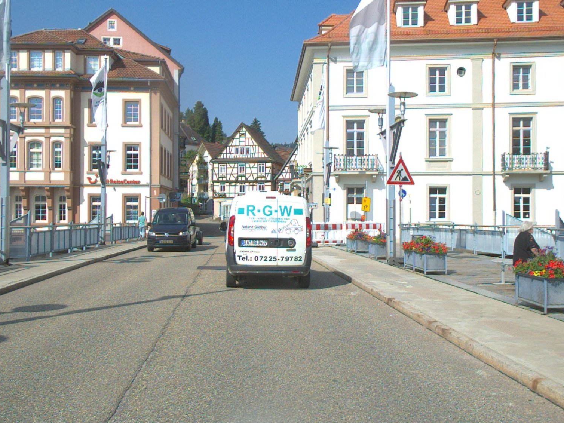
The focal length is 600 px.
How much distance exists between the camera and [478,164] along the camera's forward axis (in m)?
33.0

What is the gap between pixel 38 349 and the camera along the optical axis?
6.62m

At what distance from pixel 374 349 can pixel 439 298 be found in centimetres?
364

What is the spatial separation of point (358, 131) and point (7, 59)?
2105 cm

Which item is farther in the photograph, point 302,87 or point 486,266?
point 302,87

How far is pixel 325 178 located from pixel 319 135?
496 centimetres

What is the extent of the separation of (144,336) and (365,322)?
3.11 metres

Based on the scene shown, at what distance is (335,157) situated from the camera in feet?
111

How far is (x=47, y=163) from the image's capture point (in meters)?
41.8

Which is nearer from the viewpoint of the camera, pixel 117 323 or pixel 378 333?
pixel 378 333

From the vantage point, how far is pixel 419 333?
25.1 feet

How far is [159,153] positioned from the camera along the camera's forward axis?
42854 millimetres

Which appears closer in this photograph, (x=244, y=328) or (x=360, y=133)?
(x=244, y=328)

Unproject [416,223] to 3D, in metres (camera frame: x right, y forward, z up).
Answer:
(6.34, 28.43, -0.53)

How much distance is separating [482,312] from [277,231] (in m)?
4.57

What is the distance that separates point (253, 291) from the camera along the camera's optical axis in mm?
11563

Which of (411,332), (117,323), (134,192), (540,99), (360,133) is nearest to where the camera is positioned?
(411,332)

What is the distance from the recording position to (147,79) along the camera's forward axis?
42.4 meters

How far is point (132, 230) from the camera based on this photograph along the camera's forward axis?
118ft

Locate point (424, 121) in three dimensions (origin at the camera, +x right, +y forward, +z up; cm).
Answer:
(784, 3334, 473)

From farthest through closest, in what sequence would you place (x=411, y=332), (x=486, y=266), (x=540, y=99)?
(x=540, y=99), (x=486, y=266), (x=411, y=332)

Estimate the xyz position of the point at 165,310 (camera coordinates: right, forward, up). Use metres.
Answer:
(-1.77, 9.18, -1.44)

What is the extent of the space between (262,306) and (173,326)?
2.16m
